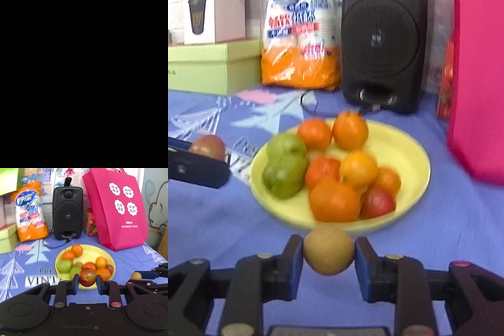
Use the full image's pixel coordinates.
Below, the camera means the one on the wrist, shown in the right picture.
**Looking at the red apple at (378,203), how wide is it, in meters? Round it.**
approx. 0.03 m

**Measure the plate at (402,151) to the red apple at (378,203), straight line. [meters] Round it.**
approx. 0.11 m

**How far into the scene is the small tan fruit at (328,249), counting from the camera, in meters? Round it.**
approx. 0.13 m

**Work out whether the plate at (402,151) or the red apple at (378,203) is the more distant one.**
the plate

